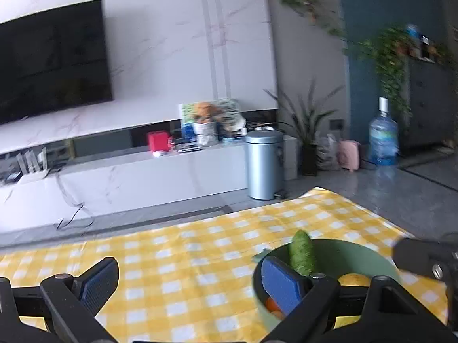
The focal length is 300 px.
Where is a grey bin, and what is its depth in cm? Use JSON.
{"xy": [263, 145], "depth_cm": 168.0}
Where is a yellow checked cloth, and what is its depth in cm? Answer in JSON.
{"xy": [184, 287], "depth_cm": 47.2}
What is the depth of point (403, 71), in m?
1.999
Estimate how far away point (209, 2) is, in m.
1.788
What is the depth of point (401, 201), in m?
1.499
